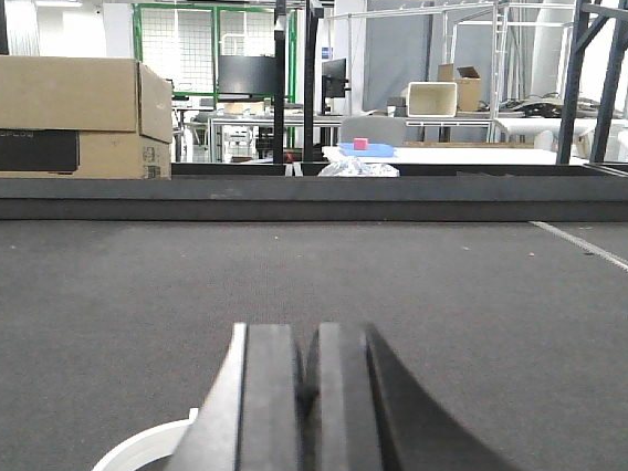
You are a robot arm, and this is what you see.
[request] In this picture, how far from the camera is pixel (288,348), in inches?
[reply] It's about 3.9 inches away.
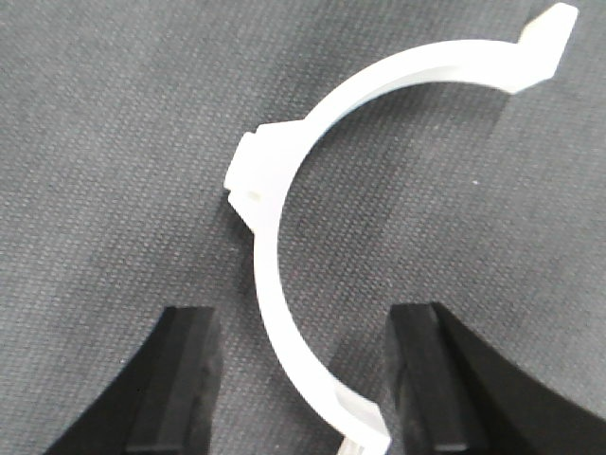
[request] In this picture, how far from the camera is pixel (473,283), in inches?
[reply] It's about 6.2 inches away.
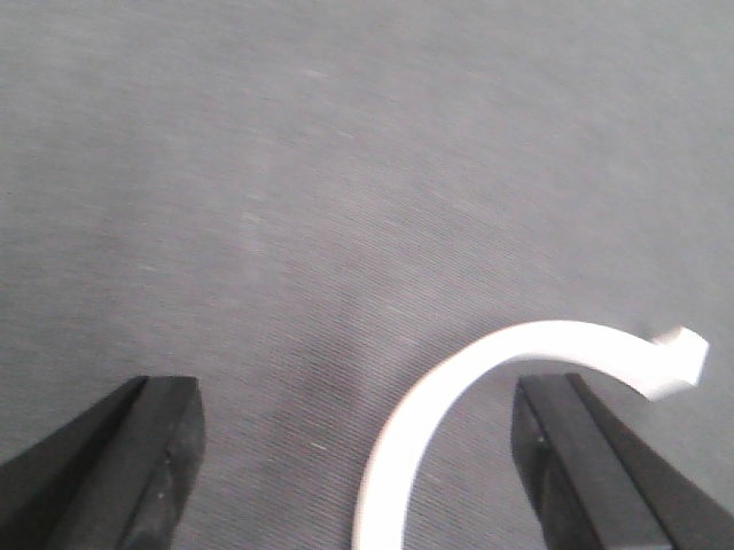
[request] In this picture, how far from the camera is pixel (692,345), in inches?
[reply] It's about 10.0 inches away.
